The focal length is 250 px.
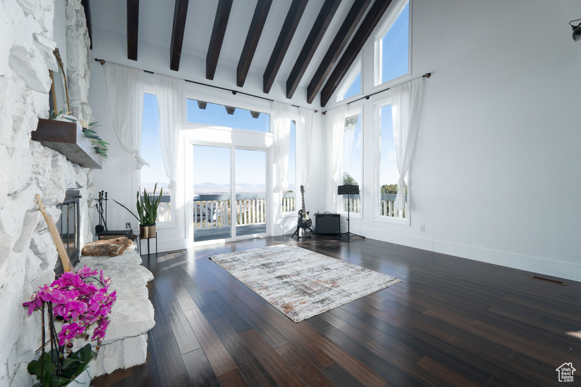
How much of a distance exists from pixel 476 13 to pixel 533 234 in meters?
3.24

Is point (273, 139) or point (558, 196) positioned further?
point (273, 139)

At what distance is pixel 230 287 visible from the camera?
109 inches

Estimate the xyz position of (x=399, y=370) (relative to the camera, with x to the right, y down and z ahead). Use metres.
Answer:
(0.65, 1.06, 1.51)

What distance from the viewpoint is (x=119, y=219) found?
3.95 metres

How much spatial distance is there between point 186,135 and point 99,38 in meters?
1.82

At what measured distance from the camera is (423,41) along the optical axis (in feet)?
14.3

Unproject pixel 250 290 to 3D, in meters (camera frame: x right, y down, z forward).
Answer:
(-0.43, 1.05, 2.71)

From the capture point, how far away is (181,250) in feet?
14.6

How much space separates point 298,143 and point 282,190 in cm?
122

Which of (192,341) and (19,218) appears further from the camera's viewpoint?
(192,341)

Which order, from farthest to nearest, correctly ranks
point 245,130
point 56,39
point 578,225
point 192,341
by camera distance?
point 245,130
point 578,225
point 56,39
point 192,341

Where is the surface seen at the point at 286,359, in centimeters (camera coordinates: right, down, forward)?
(-2, 108, 162)

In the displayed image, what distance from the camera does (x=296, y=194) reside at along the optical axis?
608 centimetres

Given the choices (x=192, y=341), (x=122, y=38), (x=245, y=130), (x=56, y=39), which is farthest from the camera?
(x=245, y=130)

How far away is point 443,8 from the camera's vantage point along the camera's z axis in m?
4.07

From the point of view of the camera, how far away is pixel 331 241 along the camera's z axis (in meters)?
5.08

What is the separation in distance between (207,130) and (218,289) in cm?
319

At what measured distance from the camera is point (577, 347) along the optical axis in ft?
5.60

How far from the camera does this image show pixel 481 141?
3668mm

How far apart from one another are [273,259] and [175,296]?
5.03 ft

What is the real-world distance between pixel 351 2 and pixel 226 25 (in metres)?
2.52
